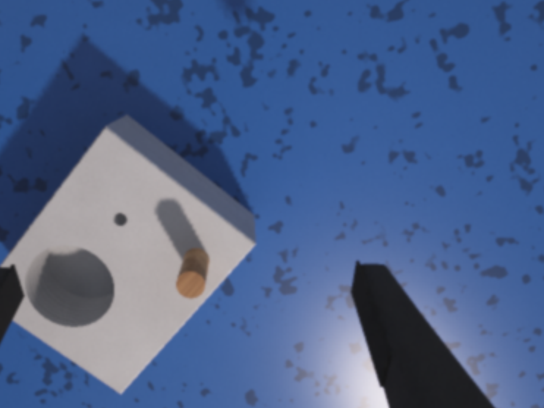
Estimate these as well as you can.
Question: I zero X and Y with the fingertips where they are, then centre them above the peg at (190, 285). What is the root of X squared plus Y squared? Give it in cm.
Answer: around 1.5 cm

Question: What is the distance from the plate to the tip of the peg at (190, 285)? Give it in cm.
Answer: around 1.7 cm

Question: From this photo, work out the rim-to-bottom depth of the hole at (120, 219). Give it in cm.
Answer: around 0.4 cm

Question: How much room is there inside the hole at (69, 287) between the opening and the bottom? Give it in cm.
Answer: around 1.9 cm

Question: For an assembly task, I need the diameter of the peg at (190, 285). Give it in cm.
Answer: around 0.9 cm

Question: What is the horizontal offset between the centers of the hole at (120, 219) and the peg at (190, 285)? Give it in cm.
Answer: around 2.8 cm

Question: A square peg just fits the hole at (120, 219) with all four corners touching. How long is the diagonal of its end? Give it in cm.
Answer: around 0.4 cm

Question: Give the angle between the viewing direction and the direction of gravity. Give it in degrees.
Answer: around 18°

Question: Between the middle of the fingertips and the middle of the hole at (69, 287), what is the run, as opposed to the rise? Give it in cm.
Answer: around 5.1 cm

